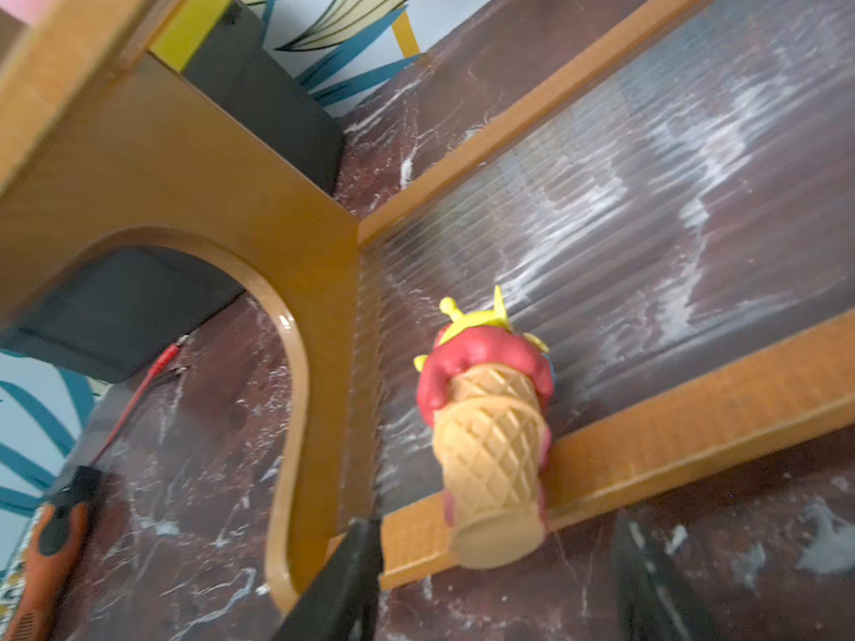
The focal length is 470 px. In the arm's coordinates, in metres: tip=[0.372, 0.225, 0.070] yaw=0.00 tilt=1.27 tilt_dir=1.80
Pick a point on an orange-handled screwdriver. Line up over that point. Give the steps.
Orange-handled screwdriver: pixel (65, 513)
Spot straight below the gripper: (623, 594)
Offset right in the image ~ -0.422 m
Offset up in the image ~ 0.084 m
Image right, in the arm's axes = (cos(yaw), sin(yaw)) = (cos(0.00), sin(0.00)) = (1.000, 0.000)
Image up, in the arm's axes = (-sin(yaw), cos(yaw)) = (0.000, 1.000)
Move = offset right * image right + offset up * image up = -0.422 * (1.000, 0.000) + 0.084 * (0.000, 1.000) = (-0.422, 0.084) m
Goal = tip + move = (0.372, 0.225) + (-0.422, 0.084) = (-0.050, 0.309) m
Length of the move = sqrt((-0.422)**2 + 0.084**2) = 0.430 m
Lined up before the move (within 0.02 m)? 0.430 >= 0.02, so no
